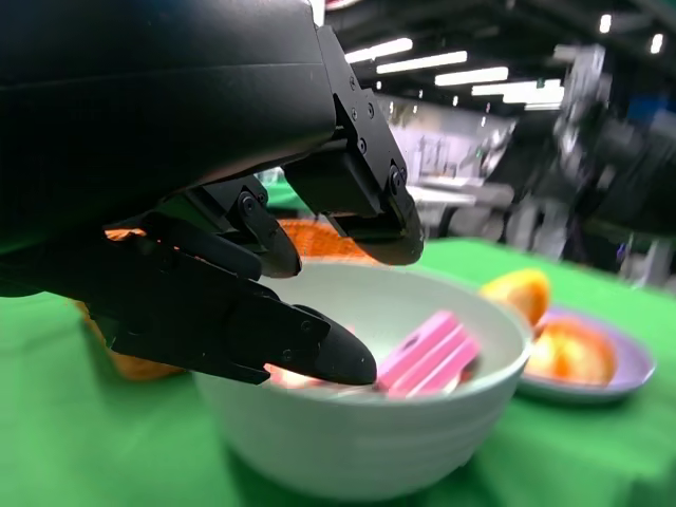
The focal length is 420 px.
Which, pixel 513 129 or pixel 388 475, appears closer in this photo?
pixel 388 475

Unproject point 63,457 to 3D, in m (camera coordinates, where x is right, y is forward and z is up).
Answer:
(-0.165, 0.240, -0.120)

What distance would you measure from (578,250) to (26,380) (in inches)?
118.10

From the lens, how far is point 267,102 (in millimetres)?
88

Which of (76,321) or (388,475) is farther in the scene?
(76,321)

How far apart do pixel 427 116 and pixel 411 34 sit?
108.1 cm

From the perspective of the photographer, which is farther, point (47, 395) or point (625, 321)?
point (625, 321)

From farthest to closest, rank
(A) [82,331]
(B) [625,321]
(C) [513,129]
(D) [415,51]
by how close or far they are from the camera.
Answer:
1. (D) [415,51]
2. (C) [513,129]
3. (B) [625,321]
4. (A) [82,331]

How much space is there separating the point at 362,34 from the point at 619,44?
331.2 cm

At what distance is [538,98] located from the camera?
18.162 ft

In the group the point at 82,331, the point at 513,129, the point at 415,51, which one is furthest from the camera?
the point at 415,51

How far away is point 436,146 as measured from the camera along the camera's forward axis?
18.870 ft

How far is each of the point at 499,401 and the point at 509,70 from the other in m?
6.36

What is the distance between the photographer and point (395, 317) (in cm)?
33.9

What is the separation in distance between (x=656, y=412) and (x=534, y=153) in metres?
1.97

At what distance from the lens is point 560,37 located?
5275mm

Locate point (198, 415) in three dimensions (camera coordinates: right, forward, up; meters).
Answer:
(-0.102, 0.287, -0.112)

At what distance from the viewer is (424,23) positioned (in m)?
5.39

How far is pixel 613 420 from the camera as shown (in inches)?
12.46

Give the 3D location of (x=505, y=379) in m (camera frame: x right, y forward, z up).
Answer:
(0.070, 0.180, -0.055)

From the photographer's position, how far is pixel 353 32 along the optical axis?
5.44 meters

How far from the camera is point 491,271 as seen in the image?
69.5cm

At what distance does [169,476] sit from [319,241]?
336 mm
